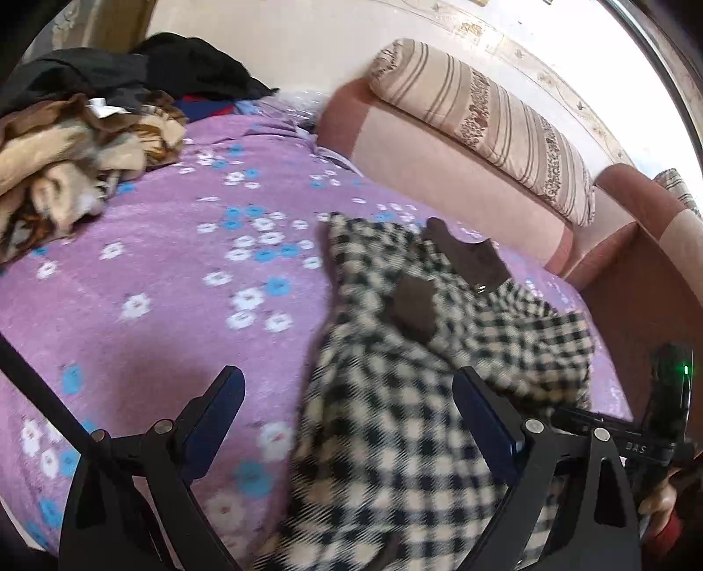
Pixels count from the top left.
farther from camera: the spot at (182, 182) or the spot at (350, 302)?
The spot at (182, 182)
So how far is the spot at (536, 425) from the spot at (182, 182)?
0.420 m
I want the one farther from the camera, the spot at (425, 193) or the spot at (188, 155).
The spot at (425, 193)
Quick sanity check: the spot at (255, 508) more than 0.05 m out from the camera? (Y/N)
Y
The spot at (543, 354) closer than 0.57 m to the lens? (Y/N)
Y
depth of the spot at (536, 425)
0.064 m
